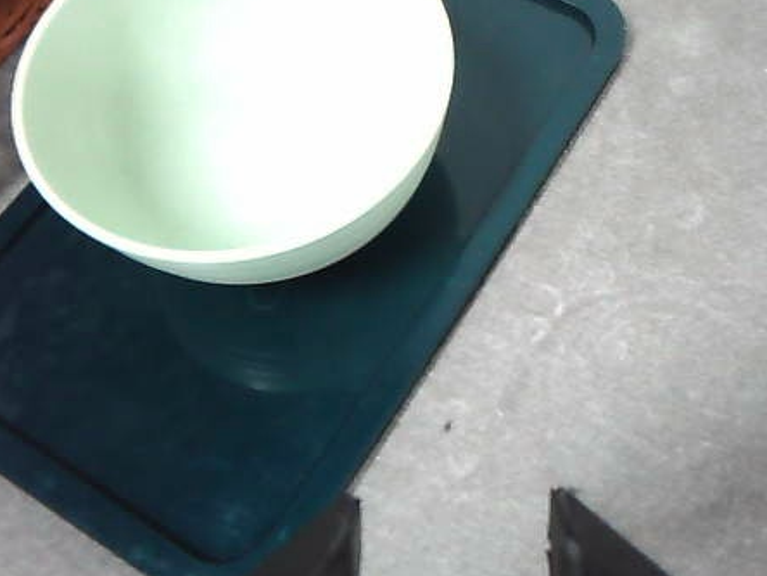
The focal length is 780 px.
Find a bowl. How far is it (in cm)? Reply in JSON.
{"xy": [232, 90], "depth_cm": 29.6}
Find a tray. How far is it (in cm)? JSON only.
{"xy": [185, 417], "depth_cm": 25.9}
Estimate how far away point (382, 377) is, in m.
0.259
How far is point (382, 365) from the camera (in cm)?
26.1
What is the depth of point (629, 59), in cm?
31.0
